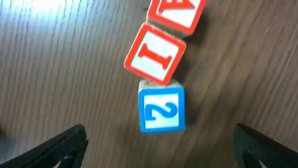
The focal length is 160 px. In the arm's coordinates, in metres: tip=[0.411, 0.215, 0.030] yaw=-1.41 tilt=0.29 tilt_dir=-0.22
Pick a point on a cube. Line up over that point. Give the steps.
Cube: at (179, 7)
Spot straight below the gripper: (154, 128)
Error right in the image ≈ 0.013 m
Error up in the image ≈ 0.076 m
Image right, in the arm's axes = (cos(yaw), sin(yaw)) = (cos(-1.41), sin(-1.41)) = (0.160, -0.987)
Image up, in the arm's axes = (-sin(yaw), cos(yaw)) = (0.987, 0.160)
Move = error right × image right + error up × image up = 0.013 × (0.160, -0.987) + 0.076 × (0.987, 0.160) = (0.077, -0.001) m
New position = tip + move = (0.411, 0.215) + (0.077, -0.001) = (0.488, 0.214) m
Length of the move = √(0.077² + (-0.001)²) = 0.077 m
Lined up before the move (within 0.02 m)? 0.077 ≥ 0.02, so no
